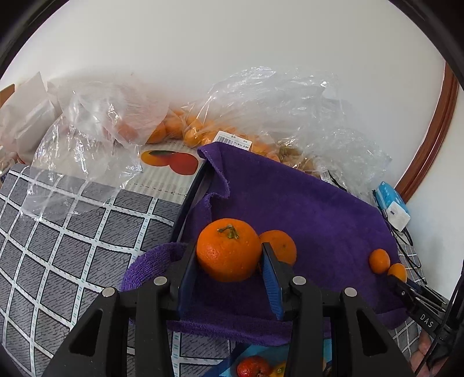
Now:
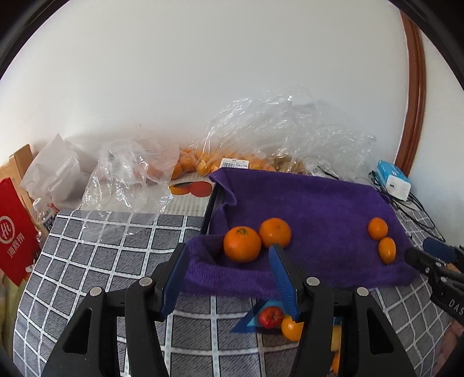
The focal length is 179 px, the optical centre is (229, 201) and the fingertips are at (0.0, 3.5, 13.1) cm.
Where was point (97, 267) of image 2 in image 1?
[33, 252]
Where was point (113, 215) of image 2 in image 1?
[64, 180]
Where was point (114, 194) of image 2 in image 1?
[72, 151]
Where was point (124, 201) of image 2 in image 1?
[81, 163]
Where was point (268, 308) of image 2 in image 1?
[251, 360]
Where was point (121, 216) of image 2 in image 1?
[73, 183]
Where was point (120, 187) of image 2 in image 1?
[81, 143]
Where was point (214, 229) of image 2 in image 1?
[192, 230]
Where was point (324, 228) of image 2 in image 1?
[326, 249]
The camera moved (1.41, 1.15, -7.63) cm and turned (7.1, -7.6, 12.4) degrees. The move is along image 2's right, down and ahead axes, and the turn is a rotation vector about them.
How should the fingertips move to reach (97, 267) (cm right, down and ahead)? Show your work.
Match in image 1: (33, 252)
Lens distortion: too large to triangulate
Estimated depth ≈ 17.2 cm
Right of the camera ≈ -17.1 cm
Down from the camera ≈ 8.5 cm
Offset = (right, down, depth) - fingertips = (-17.1, 8.5, 17.2) - (0.0, 3.5, 13.1) = (-17.1, 5.0, 4.1) cm
If I closed now, would that point be between the fingertips? no
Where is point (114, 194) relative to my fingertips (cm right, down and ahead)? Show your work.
Match in image 1: (72, 151)
Lens distortion: too large to triangulate
Estimated depth ≈ 25.3 cm
Right of the camera ≈ -19.2 cm
Down from the camera ≈ -1.2 cm
Offset = (right, down, depth) - fingertips = (-19.2, -1.2, 25.3) - (0.0, 3.5, 13.1) = (-19.2, -4.7, 12.2) cm
If I closed now, would that point be between the fingertips? no
